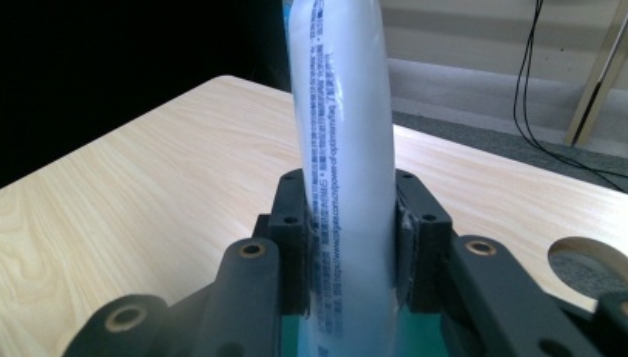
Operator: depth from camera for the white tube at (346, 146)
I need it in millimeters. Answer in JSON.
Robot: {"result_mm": 82}
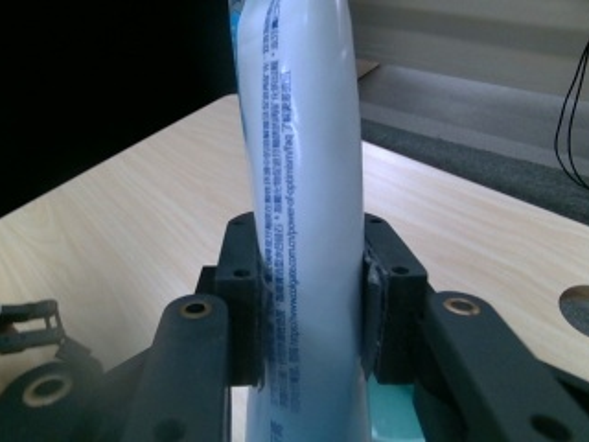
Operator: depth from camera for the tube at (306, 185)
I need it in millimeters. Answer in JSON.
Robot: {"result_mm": 82}
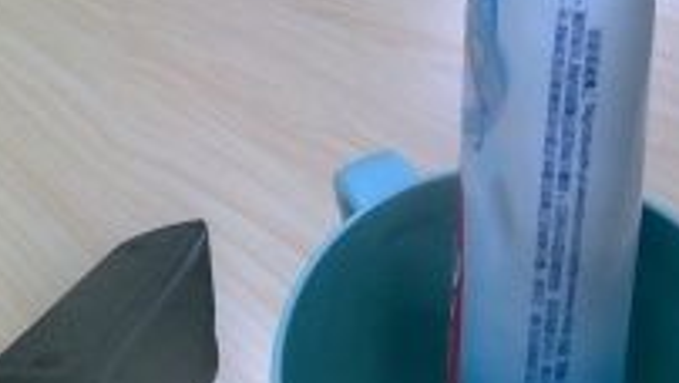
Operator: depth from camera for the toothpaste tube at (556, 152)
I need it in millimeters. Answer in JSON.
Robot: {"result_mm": 107}
